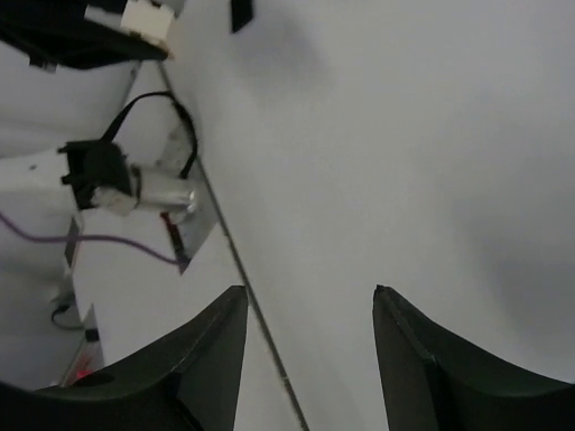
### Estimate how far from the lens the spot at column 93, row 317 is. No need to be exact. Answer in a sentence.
The camera is 99 cm from the spot at column 93, row 317.

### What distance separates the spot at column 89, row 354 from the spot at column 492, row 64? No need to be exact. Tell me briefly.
94 cm

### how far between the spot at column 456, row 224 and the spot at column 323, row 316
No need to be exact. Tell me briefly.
Roughly 17 cm.

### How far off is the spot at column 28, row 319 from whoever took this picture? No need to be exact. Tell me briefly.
Around 140 cm.

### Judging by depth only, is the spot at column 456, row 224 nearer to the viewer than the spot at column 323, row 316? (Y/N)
Y

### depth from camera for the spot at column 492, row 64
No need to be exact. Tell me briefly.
Depth: 32 cm.

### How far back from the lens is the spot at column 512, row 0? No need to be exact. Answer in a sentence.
Its depth is about 31 cm.

